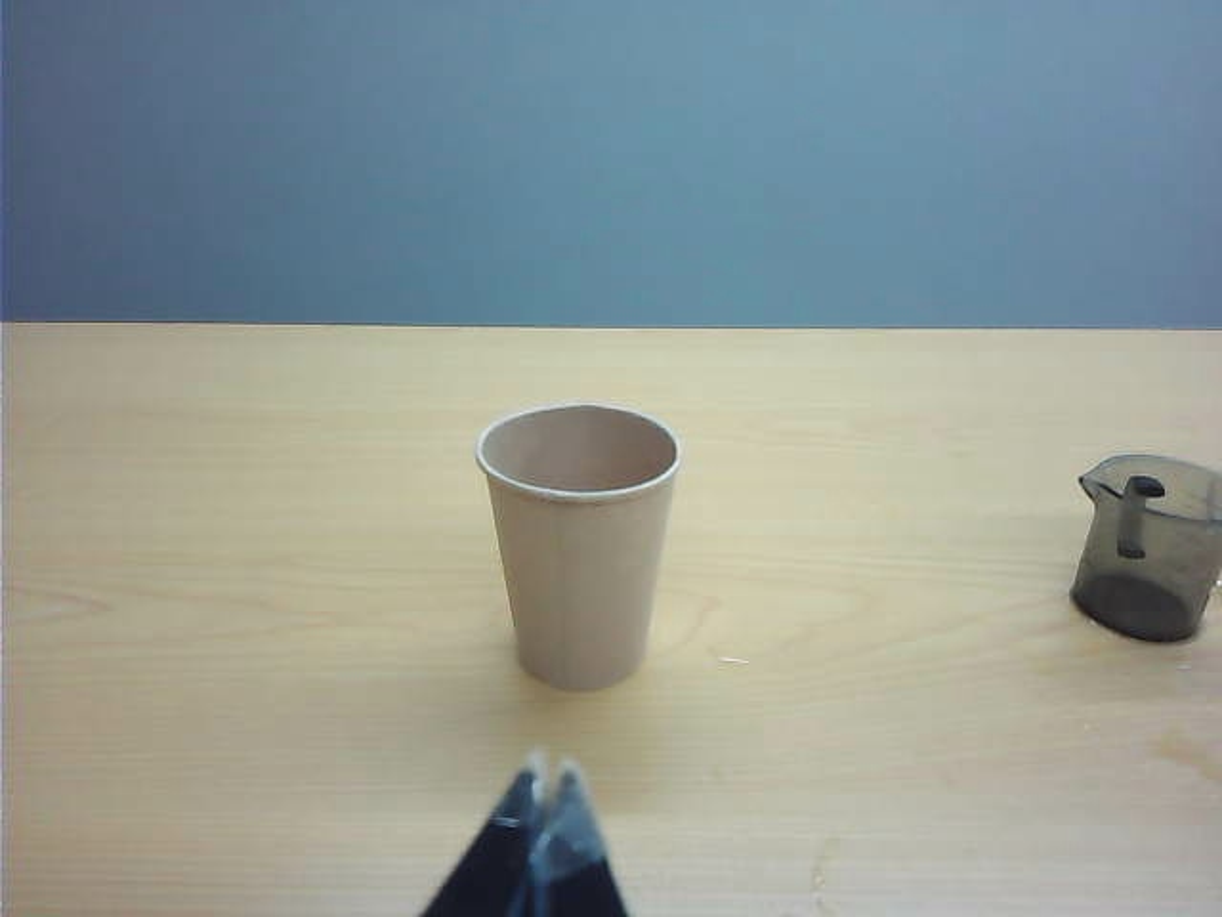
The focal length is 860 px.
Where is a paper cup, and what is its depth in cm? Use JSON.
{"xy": [577, 543], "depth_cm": 29.6}
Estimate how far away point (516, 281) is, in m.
0.708
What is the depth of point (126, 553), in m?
0.417
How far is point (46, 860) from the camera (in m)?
0.267
